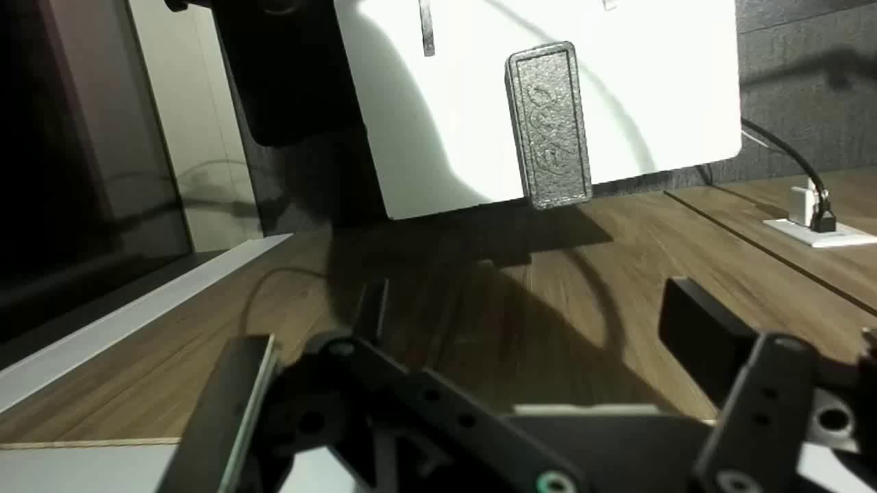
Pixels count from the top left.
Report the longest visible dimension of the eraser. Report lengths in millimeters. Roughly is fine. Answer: 131
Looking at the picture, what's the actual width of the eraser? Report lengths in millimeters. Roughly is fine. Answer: 57
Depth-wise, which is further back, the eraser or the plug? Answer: plug
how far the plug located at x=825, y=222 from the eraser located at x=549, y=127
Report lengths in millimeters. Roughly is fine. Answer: 530
